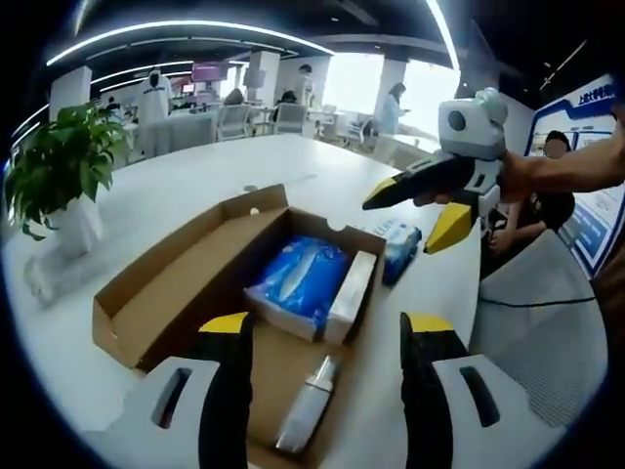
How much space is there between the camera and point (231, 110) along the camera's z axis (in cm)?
221.6

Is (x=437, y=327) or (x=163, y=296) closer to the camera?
(x=437, y=327)

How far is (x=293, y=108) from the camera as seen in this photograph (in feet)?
8.901

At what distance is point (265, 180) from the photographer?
588 mm

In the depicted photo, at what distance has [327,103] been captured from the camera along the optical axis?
15.666 ft

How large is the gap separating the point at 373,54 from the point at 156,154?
5184 mm

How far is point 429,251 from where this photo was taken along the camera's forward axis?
0.438 feet

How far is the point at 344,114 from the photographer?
4.155 m

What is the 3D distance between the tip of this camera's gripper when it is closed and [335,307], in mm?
90

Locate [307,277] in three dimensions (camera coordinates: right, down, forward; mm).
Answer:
(-17, 58, 239)

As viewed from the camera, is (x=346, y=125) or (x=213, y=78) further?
(x=346, y=125)

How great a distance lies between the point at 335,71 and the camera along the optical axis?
4332 millimetres

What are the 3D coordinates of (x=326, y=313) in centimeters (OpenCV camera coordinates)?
(0.6, 9.7, 22.1)

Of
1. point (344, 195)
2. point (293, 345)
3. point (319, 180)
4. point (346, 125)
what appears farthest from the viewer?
point (346, 125)

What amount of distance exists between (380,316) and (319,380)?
141 millimetres

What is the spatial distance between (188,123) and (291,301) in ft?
3.510

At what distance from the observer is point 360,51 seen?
12.098ft

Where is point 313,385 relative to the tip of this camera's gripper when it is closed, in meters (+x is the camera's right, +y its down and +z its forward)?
(-0.005, 0.105, 0.036)

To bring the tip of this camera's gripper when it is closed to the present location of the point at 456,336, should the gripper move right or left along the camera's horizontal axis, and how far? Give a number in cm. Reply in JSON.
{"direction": "right", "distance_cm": 6.3}

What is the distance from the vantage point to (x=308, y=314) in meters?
0.209

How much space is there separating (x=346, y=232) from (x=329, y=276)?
7.1cm

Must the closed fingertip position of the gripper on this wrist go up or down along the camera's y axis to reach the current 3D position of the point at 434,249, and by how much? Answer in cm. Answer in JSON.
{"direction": "up", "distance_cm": 3.4}

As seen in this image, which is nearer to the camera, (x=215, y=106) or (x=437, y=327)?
(x=437, y=327)

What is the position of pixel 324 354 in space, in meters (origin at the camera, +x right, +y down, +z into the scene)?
(0.004, 0.151, 0.215)

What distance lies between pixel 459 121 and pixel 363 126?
4174 mm

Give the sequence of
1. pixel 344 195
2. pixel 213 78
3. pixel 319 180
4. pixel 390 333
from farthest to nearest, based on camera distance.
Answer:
pixel 213 78 → pixel 319 180 → pixel 344 195 → pixel 390 333

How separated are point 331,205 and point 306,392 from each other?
426 mm
